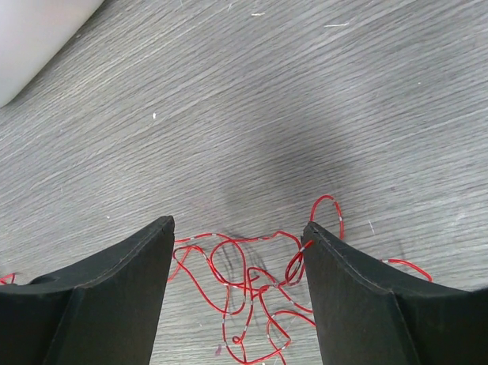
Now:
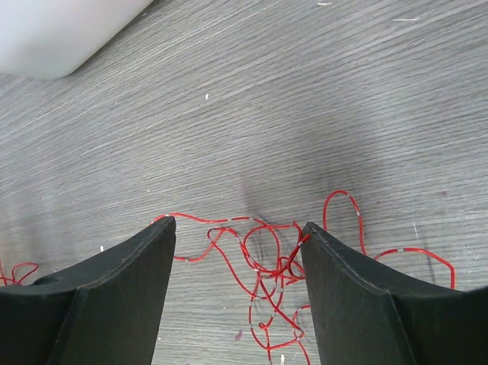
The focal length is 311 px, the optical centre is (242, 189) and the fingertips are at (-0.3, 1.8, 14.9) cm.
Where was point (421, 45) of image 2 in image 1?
[354, 49]
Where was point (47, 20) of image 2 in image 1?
out of view
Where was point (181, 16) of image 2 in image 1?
[117, 35]
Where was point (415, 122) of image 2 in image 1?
[358, 124]
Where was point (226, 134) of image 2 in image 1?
[179, 152]
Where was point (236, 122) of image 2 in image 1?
[187, 139]
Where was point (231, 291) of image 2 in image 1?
[205, 308]
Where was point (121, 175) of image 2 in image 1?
[77, 204]
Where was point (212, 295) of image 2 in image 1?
[186, 314]
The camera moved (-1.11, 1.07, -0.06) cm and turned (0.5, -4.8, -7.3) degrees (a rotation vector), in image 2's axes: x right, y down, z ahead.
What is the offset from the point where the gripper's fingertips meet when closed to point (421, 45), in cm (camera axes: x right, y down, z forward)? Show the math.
In image 1: (354, 49)
Lens distortion: small
Corrected for the turn = (354, 49) rotated by (-0.5, 4.8, 7.3) degrees = (401, 65)
Parallax in x = 401 - 421 = -20 px
Pixels from centre = 401 - 242 = 159 px
Depth = (focal length · move right - pixels from centre · move ahead) / parallax = (311 · (-1.11) - 159 · (-0.06)) / (-20) = (-345.21 - (-9.54)) / (-20) = -335.67 / (-20) = 16.8 cm
Right of the camera ≈ 9.8 cm
Down from the camera ≈ -7.9 cm
From the fingertips = (right, down, depth) - fingertips = (9.8, -7.9, 16.8) - (-0.3, 1.8, 14.9) = (10.1, -9.7, 1.9) cm
Would the fingertips close on that exact spot? no
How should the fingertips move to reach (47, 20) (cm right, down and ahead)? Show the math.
In image 1: out of view, so can't triangulate
Depth by eye ≈ 19.7 cm
Right of the camera ≈ -12.6 cm
Down from the camera ≈ -10.9 cm
From the fingertips = (right, down, depth) - fingertips = (-12.6, -10.9, 19.7) - (-0.3, 1.8, 14.9) = (-12.3, -12.7, 4.8) cm
Would the fingertips close on that exact spot? no
